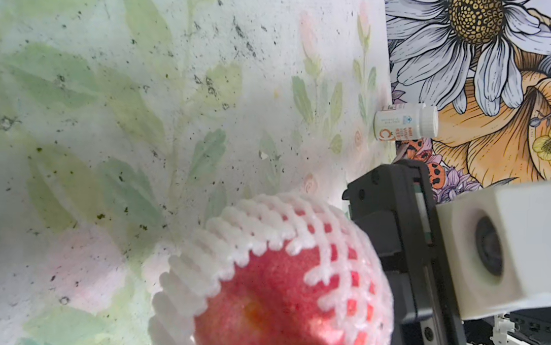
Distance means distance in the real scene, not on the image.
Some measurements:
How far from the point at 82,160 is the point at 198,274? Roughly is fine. 9cm
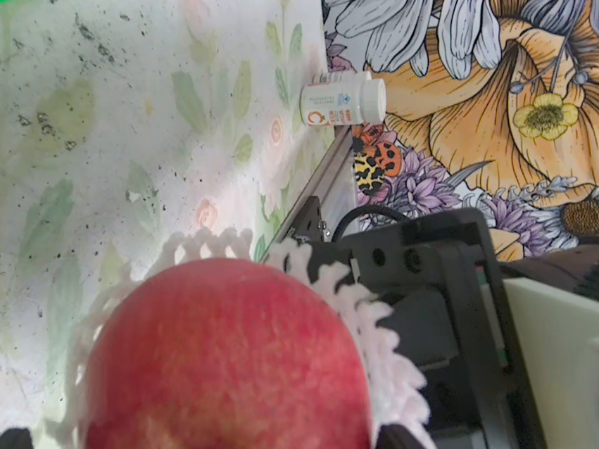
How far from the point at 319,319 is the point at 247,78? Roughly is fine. 32cm
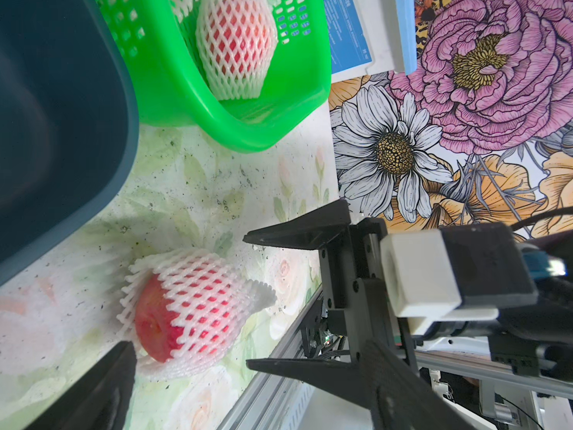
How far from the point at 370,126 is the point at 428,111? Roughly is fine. 12cm
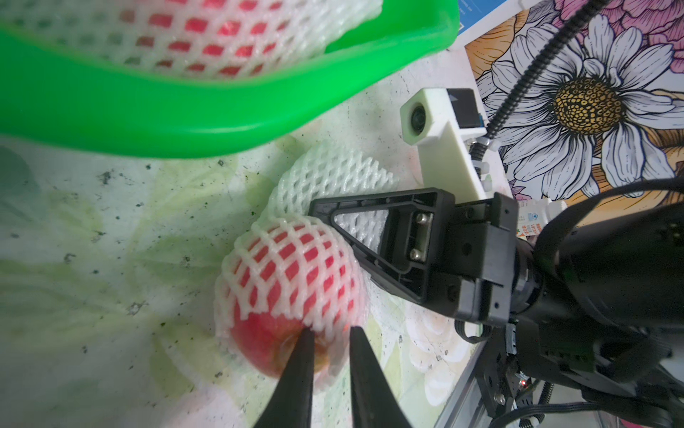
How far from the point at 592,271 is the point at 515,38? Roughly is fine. 54cm
